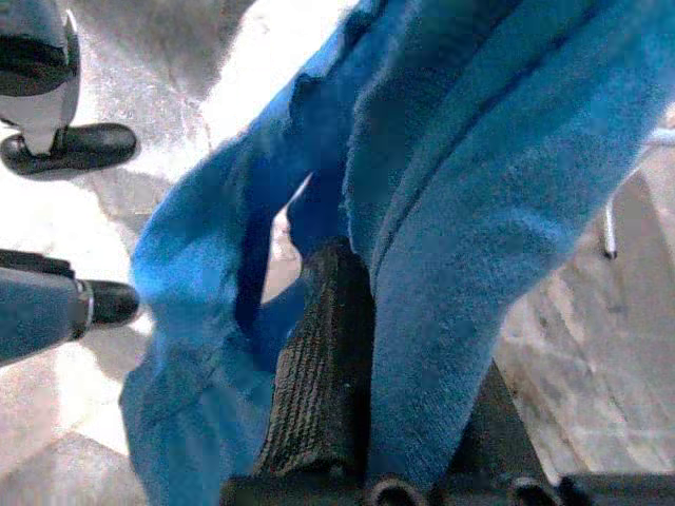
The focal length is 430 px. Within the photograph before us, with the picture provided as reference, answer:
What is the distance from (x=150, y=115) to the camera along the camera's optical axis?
2.297ft

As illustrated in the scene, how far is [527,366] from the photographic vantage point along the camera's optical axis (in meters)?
0.944

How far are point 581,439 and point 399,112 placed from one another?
115.2 cm

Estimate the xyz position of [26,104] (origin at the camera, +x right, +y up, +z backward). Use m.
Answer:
(-0.266, 0.124, -0.365)

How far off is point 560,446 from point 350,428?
3.628 feet

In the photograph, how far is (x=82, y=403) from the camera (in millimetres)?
639

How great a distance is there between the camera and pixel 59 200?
2.111 feet

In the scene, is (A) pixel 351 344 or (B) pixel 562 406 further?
(B) pixel 562 406

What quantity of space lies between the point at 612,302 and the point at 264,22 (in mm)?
1013

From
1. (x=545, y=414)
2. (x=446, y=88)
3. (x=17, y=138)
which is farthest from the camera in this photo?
(x=545, y=414)

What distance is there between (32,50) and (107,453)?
1.885ft

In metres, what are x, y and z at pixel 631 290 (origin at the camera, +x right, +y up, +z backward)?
(0.740, -0.103, -1.071)

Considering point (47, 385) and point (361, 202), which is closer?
point (361, 202)

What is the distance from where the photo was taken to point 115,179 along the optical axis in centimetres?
67.1

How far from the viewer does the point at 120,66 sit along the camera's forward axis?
69.3 cm

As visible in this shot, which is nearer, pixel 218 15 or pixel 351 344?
pixel 351 344

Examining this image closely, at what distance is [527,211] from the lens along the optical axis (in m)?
0.056

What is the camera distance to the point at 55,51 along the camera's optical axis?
1.084 feet

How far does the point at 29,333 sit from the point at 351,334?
0.344 m

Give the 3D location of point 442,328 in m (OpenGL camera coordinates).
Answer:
(0.013, -0.010, -0.055)

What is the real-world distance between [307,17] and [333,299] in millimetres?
893

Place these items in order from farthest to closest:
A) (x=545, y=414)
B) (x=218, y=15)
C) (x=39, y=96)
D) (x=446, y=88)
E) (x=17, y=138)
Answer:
(x=545, y=414) → (x=218, y=15) → (x=17, y=138) → (x=39, y=96) → (x=446, y=88)

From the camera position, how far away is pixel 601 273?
1042mm
